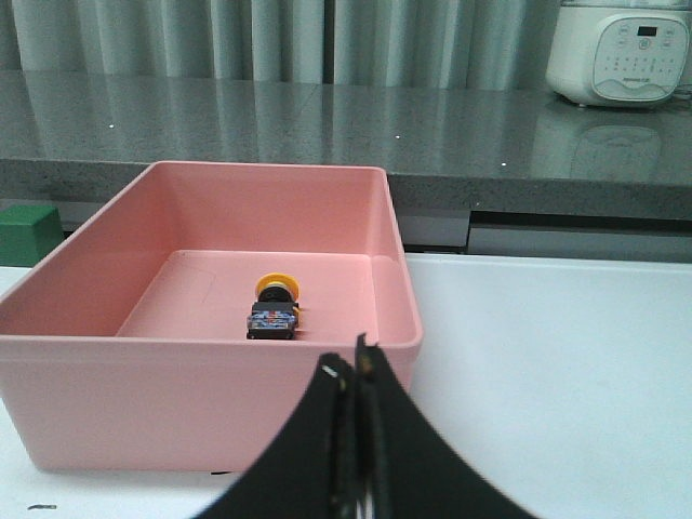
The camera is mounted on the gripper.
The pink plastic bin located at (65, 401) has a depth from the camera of 292 mm.
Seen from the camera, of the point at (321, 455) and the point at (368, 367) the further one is the point at (368, 367).
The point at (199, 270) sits 546 mm from the camera.
